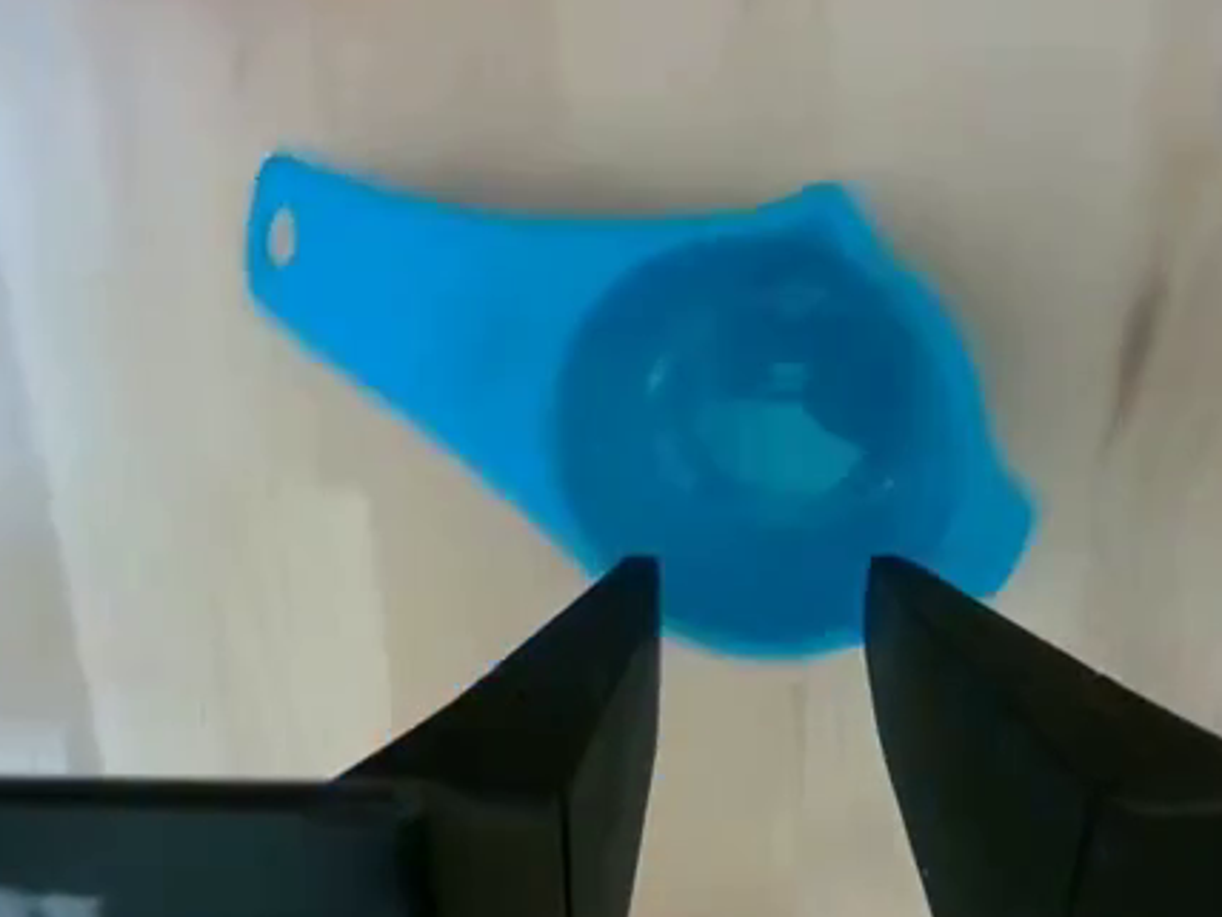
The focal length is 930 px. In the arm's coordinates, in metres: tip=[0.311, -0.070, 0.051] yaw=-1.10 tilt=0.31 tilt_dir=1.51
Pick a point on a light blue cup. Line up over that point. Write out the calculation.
Light blue cup: at (695, 375)
Spot straight below the gripper: (814, 487)
Error right in the picture ~ -0.021 m
Error up in the picture ~ 0.018 m
Picture right, in the arm's axes = (cos(yaw), sin(yaw)) = (cos(-1.10), sin(-1.10)) = (0.454, -0.891)
Picture up, in the arm's axes = (-sin(yaw), cos(yaw)) = (0.891, 0.454)
Move = error right * picture right + error up * picture up = -0.021 * (0.454, -0.891) + 0.018 * (0.891, 0.454) = (0.007, 0.027) m
Target = tip + move = (0.311, -0.070) + (0.007, 0.027) = (0.318, -0.043) m
Length of the move = sqrt(0.007**2 + 0.027**2) = 0.028 m
Lined up before moving (within 0.02 m)? 0.028 >= 0.02, so no
